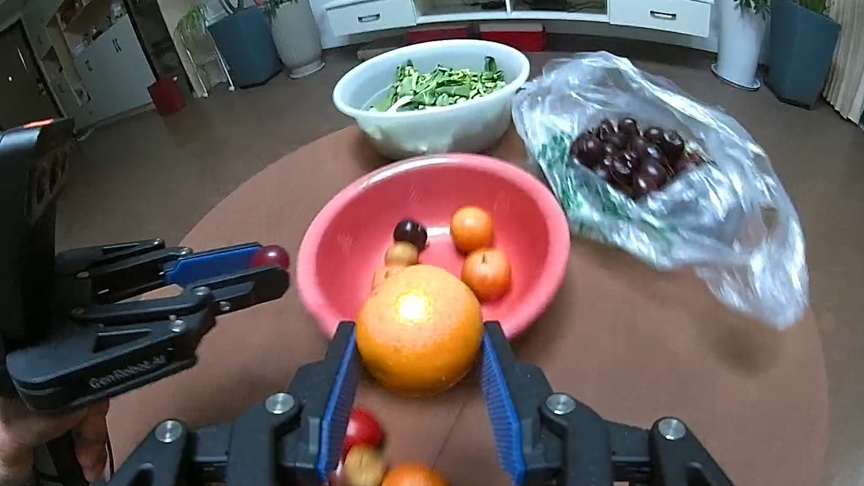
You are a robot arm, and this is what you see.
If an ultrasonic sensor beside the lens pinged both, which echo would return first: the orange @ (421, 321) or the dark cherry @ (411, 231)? the orange
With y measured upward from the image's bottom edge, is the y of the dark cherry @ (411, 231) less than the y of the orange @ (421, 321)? no
